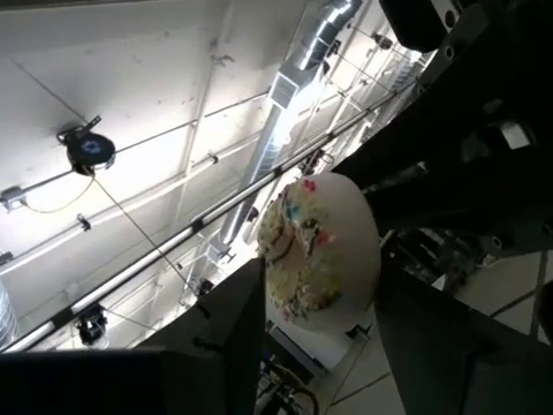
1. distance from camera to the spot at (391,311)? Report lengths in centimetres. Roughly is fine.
Its depth is about 9 cm.
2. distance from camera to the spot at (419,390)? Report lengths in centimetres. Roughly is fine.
Its depth is about 8 cm.
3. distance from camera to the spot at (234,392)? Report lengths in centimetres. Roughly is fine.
Its depth is about 7 cm.
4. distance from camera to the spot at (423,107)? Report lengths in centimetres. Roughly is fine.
Its depth is about 11 cm.
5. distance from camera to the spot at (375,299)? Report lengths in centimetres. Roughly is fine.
Its depth is about 10 cm.
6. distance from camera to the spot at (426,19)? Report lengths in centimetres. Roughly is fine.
Its depth is about 16 cm.
